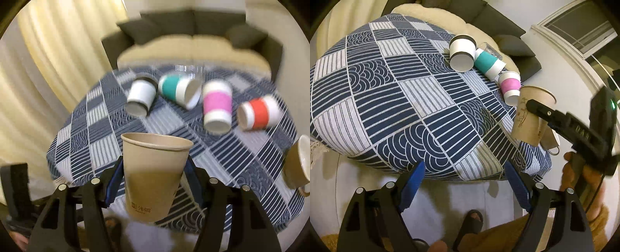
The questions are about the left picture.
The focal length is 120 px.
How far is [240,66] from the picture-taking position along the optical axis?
0.506 metres

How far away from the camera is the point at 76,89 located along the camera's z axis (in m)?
0.787

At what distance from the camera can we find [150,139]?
0.444 ft

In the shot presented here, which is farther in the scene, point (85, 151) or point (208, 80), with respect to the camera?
point (208, 80)

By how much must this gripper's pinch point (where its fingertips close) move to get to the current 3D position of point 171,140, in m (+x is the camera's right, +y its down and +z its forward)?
(0.019, -0.023, 0.002)

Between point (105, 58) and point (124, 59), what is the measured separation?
37.3 cm

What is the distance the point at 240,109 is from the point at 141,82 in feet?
0.780

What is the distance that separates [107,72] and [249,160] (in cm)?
126.2

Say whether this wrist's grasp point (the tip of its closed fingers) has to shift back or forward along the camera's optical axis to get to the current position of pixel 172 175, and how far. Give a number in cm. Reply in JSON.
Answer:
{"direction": "back", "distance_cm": 4.0}

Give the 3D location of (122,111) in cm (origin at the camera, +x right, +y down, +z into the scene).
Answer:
(-8.9, -4.8, 32.3)

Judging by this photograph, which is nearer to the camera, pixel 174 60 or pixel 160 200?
pixel 160 200

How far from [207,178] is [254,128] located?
204 millimetres

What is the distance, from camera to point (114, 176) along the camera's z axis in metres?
0.085

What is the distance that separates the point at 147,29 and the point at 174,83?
0.910 m

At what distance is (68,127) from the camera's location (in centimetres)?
34.4

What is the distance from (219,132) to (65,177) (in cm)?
38.2

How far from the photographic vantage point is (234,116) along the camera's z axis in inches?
9.27

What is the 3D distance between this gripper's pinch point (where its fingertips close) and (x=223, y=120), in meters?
0.138

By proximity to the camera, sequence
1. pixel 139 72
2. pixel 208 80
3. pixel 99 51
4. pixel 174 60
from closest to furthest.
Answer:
pixel 208 80 < pixel 139 72 < pixel 174 60 < pixel 99 51

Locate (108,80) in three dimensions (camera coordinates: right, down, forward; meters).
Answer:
(-0.205, -0.215, 0.480)

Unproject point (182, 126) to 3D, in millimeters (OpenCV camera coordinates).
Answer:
(62, -5, 251)

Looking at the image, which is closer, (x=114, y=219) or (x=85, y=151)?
(x=114, y=219)

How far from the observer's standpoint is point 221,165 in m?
0.180

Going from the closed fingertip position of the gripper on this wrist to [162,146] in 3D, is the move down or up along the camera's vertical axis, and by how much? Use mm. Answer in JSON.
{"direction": "up", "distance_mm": 24}

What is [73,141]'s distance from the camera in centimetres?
29.4

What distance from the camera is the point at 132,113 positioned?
0.933 feet

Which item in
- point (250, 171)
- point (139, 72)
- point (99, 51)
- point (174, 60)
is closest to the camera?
point (250, 171)
